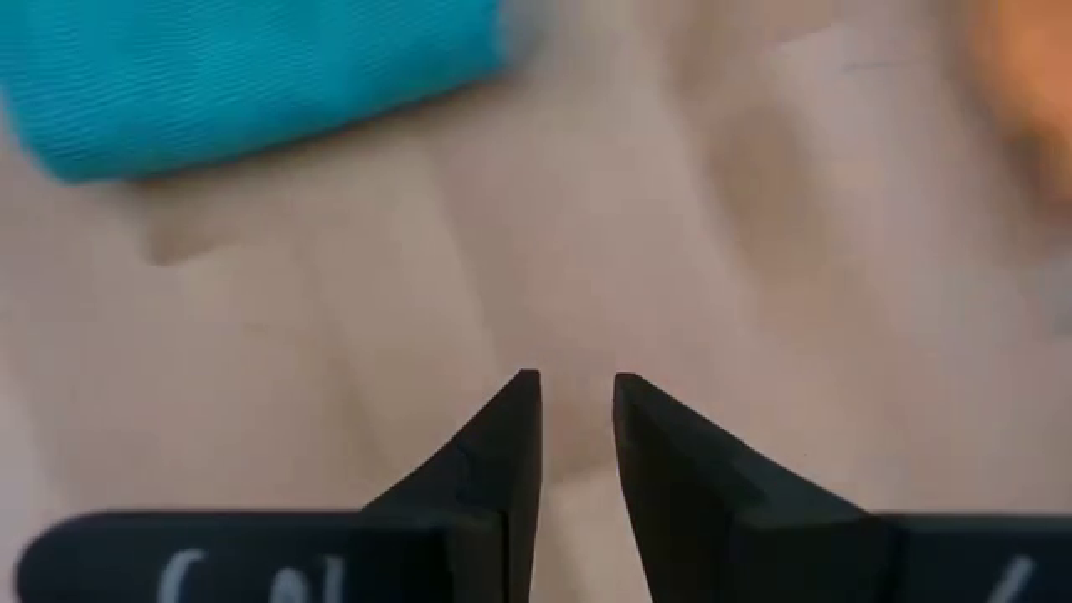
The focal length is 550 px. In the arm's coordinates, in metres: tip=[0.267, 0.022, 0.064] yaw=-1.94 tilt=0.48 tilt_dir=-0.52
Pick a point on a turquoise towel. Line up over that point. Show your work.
Turquoise towel: pixel (158, 86)
Going straight down, the gripper lands at: (551, 382)
Offset right in the image ~ -0.119 m
Offset up in the image ~ 0.087 m
Image right, in the arm's axes = (cos(yaw), sin(yaw)) = (cos(-1.94), sin(-1.94)) = (-0.361, -0.933)
Image up, in the arm's axes = (-sin(yaw), cos(yaw)) = (0.933, -0.361)
Move = offset right * image right + offset up * image up = -0.119 * (-0.361, -0.933) + 0.087 * (0.933, -0.361) = (0.124, 0.080) m
Goal = tip + move = (0.267, 0.022) + (0.124, 0.080) = (0.391, 0.102) m
Distance to move = sqrt(0.124**2 + 0.080**2) = 0.148 m
Lined up to begin with (within 0.02 m)? 0.148 >= 0.02, so no
